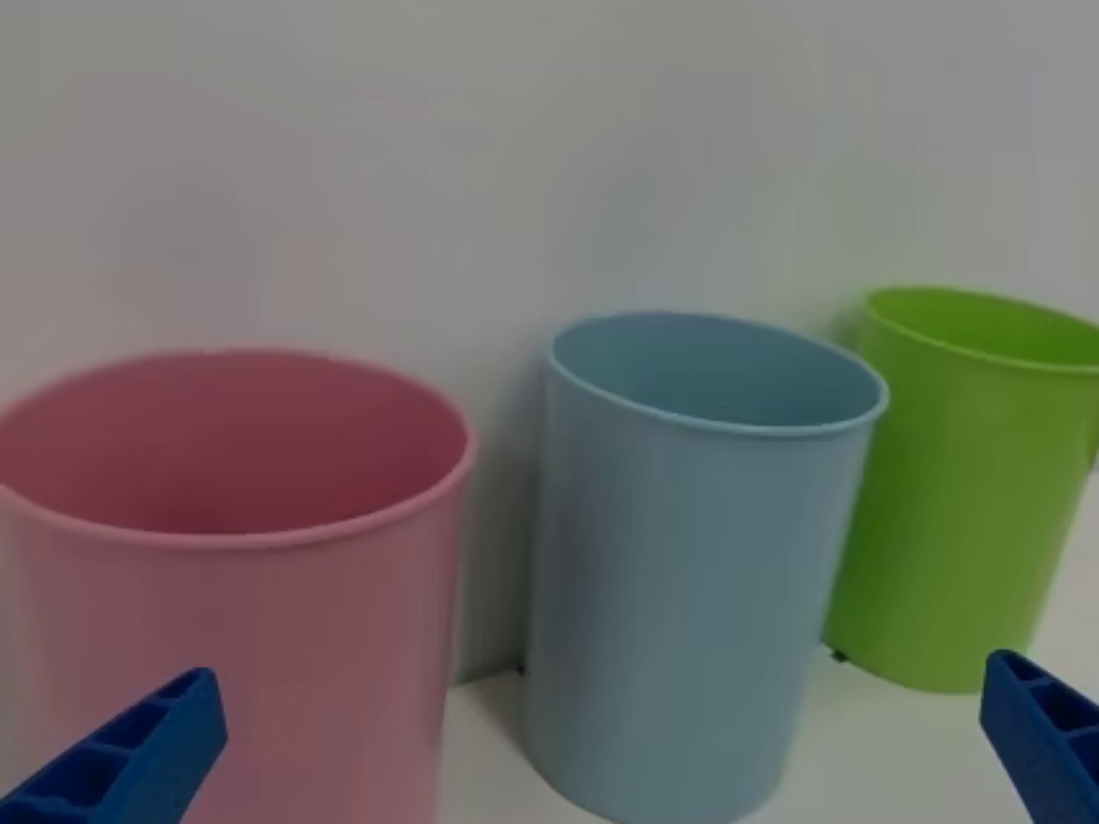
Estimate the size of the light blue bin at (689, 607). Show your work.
Physical span ≈ 27.0 cm
Edge pixels: (597, 815), (732, 320)
Span in pixels = √((732 − 597)² + (815 − 320)²) = 513 px
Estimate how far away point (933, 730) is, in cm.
60.2
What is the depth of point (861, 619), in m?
0.646
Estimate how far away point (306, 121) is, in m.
0.424
